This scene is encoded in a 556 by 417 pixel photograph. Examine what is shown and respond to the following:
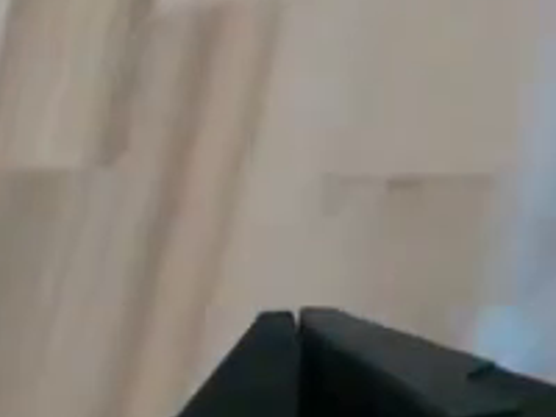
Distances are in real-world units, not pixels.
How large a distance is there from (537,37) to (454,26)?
0.015 meters

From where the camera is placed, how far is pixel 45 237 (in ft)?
0.601

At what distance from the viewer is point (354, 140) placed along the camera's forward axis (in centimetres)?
16.4

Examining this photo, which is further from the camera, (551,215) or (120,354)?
(120,354)

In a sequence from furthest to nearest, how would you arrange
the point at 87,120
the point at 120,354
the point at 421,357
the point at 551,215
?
the point at 87,120
the point at 120,354
the point at 551,215
the point at 421,357

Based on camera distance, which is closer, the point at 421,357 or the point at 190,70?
the point at 421,357

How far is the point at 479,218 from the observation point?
5.93 inches

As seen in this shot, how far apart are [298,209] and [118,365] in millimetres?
44

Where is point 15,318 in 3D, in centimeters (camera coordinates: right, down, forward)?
(-5.3, 2.2, 18.0)

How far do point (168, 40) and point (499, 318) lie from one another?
8.9 cm

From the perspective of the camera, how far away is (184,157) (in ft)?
0.580

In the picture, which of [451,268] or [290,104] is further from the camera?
[290,104]

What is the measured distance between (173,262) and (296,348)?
0.079m

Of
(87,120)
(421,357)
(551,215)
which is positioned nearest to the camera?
(421,357)

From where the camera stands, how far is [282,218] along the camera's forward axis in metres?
0.164

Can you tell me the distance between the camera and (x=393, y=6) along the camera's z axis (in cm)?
17.0

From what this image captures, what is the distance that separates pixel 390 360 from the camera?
0.089 m

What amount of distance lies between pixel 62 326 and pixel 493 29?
9.8cm

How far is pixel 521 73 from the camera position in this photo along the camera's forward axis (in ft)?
0.512

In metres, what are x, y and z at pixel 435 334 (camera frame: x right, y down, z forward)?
(0.025, 0.020, 0.147)

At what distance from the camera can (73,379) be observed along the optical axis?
0.170m

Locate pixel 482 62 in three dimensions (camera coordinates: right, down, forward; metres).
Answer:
(0.035, -0.025, 0.160)
